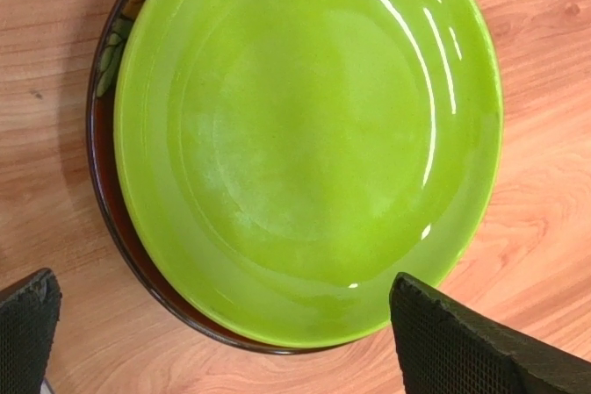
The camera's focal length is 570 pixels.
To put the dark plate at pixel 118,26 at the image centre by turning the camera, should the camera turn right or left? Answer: Left.
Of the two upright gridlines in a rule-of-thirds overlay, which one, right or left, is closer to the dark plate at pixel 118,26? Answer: Left.
